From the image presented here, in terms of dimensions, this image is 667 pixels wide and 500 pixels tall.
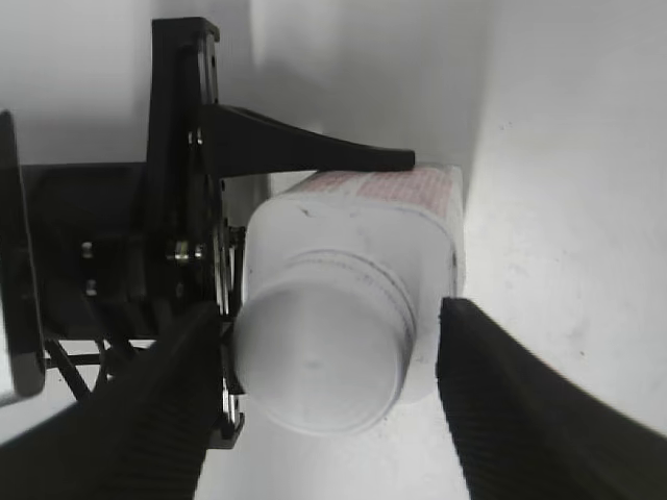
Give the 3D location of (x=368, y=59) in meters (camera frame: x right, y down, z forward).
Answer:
(0.013, -0.069, 0.206)

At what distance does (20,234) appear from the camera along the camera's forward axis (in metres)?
0.121

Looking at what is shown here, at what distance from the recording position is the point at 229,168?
0.522 feet

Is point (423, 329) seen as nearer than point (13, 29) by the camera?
Yes

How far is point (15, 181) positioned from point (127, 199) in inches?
1.44

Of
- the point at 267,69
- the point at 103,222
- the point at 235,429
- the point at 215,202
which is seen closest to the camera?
the point at 103,222

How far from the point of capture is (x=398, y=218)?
0.116 m

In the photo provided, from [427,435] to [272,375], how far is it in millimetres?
175

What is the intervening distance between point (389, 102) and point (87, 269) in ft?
0.420

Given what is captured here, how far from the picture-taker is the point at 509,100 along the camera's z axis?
0.197 meters

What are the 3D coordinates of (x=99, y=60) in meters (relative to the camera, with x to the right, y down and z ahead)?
(-0.108, -0.078, 0.236)

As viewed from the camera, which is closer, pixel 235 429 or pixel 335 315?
pixel 335 315

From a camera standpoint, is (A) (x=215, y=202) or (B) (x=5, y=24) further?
(B) (x=5, y=24)

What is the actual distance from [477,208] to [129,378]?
0.528 feet

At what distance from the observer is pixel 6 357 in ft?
0.345

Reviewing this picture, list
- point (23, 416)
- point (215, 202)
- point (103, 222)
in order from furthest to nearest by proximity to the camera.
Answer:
point (23, 416) → point (215, 202) → point (103, 222)

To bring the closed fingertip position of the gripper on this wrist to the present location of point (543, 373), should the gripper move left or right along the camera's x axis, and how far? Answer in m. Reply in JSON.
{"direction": "right", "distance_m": 0.036}

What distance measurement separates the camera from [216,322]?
0.375 ft

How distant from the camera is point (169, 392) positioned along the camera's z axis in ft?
0.283

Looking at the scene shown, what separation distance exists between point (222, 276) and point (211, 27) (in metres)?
0.087

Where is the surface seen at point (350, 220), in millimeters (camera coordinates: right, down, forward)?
(3, -2, 117)

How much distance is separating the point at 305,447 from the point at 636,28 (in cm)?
23.9

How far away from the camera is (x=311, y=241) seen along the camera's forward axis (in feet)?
0.382

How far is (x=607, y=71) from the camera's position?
0.185 m

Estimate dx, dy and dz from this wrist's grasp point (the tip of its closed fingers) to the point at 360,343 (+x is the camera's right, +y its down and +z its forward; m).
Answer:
(0.006, -0.004, -0.024)

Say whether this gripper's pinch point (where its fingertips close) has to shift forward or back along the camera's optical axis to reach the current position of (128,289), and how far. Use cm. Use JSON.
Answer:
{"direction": "forward", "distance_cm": 2.6}

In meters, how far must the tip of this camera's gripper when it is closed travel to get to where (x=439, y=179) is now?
0.065
